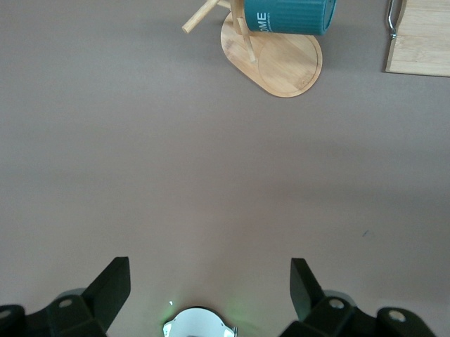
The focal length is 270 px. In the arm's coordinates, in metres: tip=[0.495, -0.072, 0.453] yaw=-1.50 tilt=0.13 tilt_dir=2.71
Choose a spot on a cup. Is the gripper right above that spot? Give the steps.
Cup: at (287, 15)
Spot straight below the gripper: (235, 157)
Offset right in the picture ≈ 0.074 m
Offset up in the picture ≈ 0.208 m
Picture right, in the arm's axes = (cos(yaw), sin(yaw)) = (cos(-1.50), sin(-1.50)) = (0.071, -0.997)
Picture up, in the arm's axes = (-sin(yaw), cos(yaw)) = (0.997, 0.071)
Move = offset right · picture right + offset up · picture up = 0.074 · (0.071, -0.997) + 0.208 · (0.997, 0.071) = (0.213, -0.059) m
New position = tip + move = (0.495, -0.072) + (0.213, -0.059) = (0.708, -0.131) m
Distance to move = √(0.213² + (-0.059)²) = 0.221 m
Lined up (within 0.02 m)? 0.221 ≥ 0.02, so no
